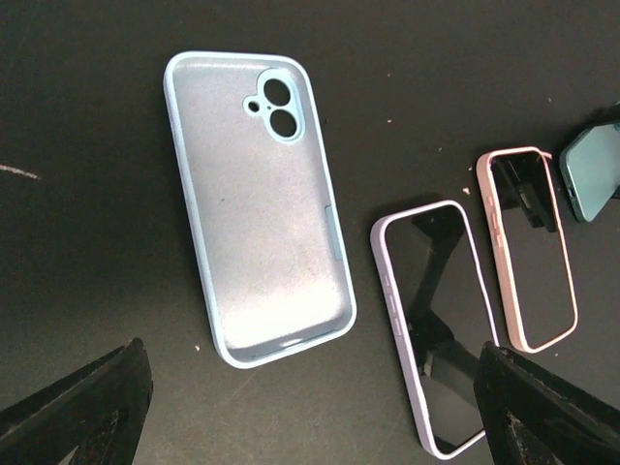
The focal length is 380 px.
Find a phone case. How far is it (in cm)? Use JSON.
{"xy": [256, 203], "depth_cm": 19.5}
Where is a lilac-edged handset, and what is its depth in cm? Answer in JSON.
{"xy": [436, 321], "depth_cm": 23.4}
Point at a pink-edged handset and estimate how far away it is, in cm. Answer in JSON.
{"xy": [528, 248], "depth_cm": 28.5}
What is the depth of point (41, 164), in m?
0.154
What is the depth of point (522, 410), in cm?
7.5
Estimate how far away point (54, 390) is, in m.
0.067
